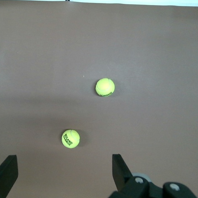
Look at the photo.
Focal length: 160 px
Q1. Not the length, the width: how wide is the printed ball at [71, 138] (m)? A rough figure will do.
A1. 0.07

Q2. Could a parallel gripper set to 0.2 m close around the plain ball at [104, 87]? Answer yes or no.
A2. Yes.

